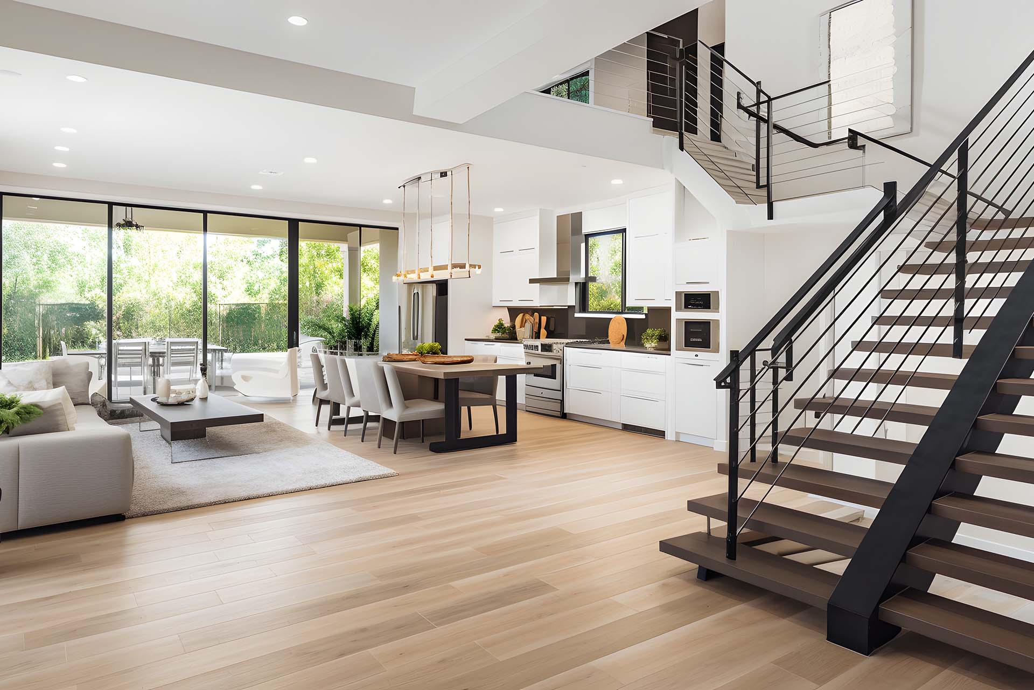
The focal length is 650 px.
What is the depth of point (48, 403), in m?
3.996
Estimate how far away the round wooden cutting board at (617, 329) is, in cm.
772.7
